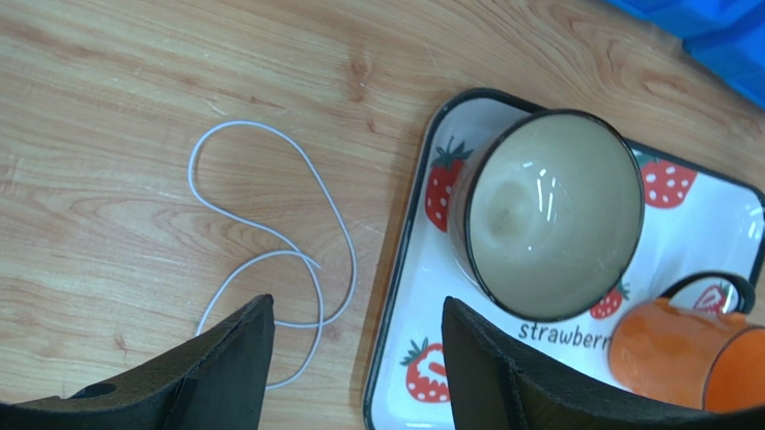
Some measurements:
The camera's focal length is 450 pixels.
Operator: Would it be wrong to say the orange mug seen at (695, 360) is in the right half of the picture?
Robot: No
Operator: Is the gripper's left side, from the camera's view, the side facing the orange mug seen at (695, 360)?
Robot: No
